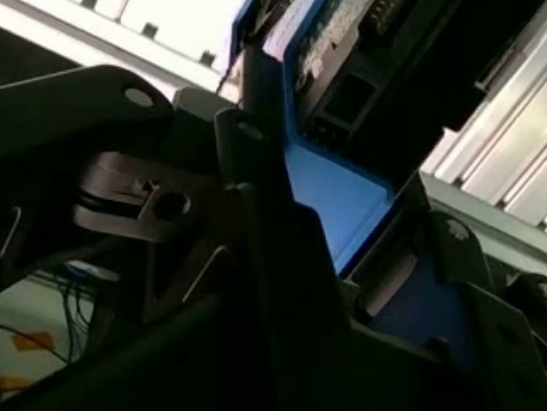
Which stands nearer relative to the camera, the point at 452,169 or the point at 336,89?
the point at 336,89

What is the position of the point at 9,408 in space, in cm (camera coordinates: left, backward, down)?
(2.4, -6.2, 1.8)

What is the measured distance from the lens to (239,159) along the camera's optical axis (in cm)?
10.4

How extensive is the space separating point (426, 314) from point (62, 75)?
0.069 m

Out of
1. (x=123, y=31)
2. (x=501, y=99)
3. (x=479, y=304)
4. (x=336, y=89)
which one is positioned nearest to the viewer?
(x=479, y=304)

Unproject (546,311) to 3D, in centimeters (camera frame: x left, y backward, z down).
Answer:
(-4.7, -11.6, 1.8)

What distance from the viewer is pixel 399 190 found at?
134 millimetres

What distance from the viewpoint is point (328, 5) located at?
14.8 cm

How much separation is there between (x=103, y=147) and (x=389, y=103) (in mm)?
55

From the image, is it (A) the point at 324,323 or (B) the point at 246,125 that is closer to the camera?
(A) the point at 324,323

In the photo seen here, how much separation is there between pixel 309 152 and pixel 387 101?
0.058 ft

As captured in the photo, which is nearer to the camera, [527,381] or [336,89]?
[527,381]

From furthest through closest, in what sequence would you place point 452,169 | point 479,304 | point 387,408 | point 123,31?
point 452,169
point 123,31
point 479,304
point 387,408

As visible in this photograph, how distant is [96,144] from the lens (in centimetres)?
10.0

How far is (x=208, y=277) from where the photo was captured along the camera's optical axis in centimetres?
9.6

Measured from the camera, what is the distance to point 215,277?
0.309ft

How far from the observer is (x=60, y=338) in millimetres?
1474

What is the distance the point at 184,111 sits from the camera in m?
0.117

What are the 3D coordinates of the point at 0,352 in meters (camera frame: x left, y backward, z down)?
(0.604, -1.502, 0.323)

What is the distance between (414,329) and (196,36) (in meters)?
0.339

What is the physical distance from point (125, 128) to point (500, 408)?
0.065 m

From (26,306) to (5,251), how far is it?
1436 millimetres

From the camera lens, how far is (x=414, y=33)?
0.396ft
